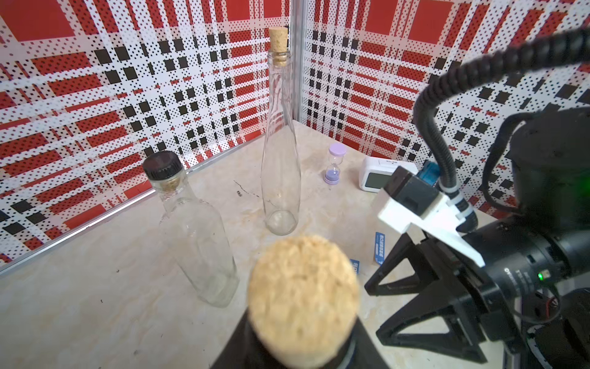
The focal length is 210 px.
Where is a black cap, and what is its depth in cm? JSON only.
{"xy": [163, 164], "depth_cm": 18.0}
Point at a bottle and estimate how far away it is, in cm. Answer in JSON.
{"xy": [191, 224], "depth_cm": 22.2}
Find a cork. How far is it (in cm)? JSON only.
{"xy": [277, 32], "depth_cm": 23.4}
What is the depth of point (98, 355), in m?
0.29
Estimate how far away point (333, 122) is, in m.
0.76
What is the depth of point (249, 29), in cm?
56.0
